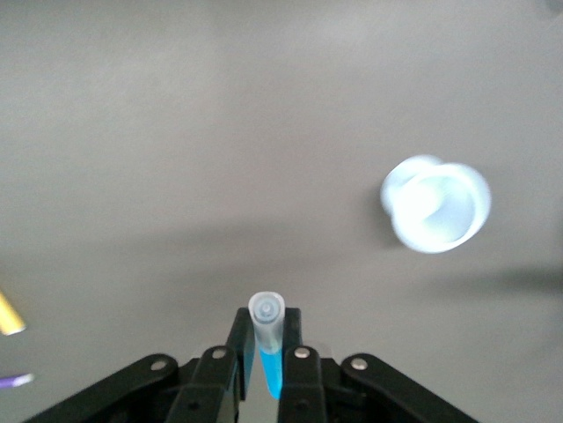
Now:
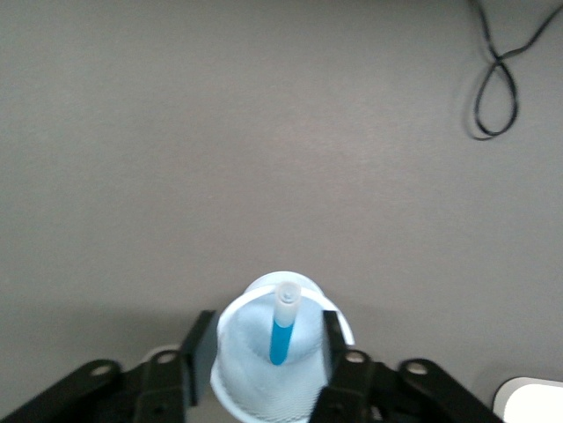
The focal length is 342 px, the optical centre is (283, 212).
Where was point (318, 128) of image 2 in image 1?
[415, 47]
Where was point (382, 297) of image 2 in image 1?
[482, 161]
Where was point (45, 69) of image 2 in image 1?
[205, 64]
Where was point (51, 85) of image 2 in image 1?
[213, 75]
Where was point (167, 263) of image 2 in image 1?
[328, 175]
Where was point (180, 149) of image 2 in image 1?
[316, 94]
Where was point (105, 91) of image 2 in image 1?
[251, 67]
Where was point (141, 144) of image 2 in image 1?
[288, 99]
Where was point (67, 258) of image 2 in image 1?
[263, 190]
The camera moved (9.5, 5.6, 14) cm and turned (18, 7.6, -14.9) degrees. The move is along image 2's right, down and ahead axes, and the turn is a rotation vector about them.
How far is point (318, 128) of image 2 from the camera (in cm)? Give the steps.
Same point in image 1: (415, 47)
Lens distortion: small
Corrected for the turn = (415, 47) rotated by (-18, -7.6, 14.9) degrees = (377, 197)
Shift in y = 197 - 128 = 69 px
Pixels from centre = 197 - 212 = -15 px
Depth = (focal length * move down - pixels from centre * move ahead) / shift = (342 * 5.6 - (-15) * 14) / 69 = (1915.2 - (-210)) / 69 = 2125.2 / 69 = 30.8 cm
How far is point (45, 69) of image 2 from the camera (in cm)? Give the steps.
Same point in image 1: (205, 64)
Lens distortion: small
Corrected for the turn = (205, 64) rotated by (-18, -7.6, 14.9) degrees = (191, 157)
Shift in x = 191 - 45 = 146 px
Pixels from centre = 191 - 283 = -92 px
Depth = (focal length * move right - pixels from centre * move ahead) / shift = (342 * 9.5 - (-92) * 14) / 146 = (3249 - (-1288)) / 146 = 4537 / 146 = 31.1 cm
